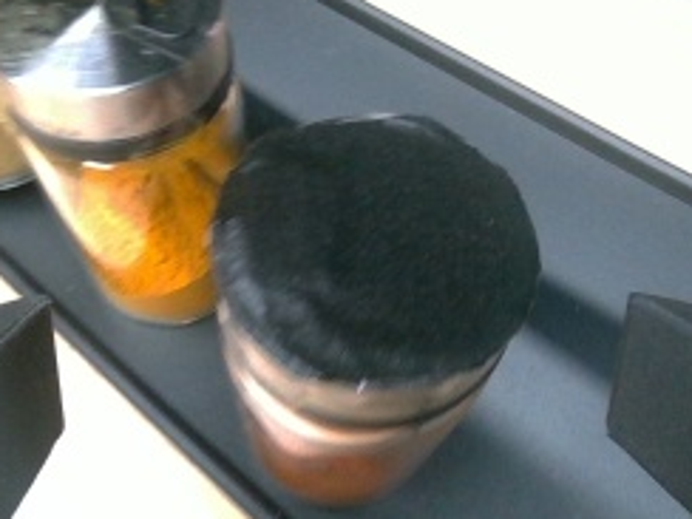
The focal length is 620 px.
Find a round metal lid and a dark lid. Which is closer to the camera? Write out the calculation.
Round metal lid: pixel (100, 38), depth ≈ 12.1 cm
Dark lid: pixel (378, 242), depth ≈ 9.9 cm
Depths: 9.9 < 12.1
Closer: dark lid
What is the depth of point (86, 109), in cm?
12.0
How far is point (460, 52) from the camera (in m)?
0.273
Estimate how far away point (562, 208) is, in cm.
23.6
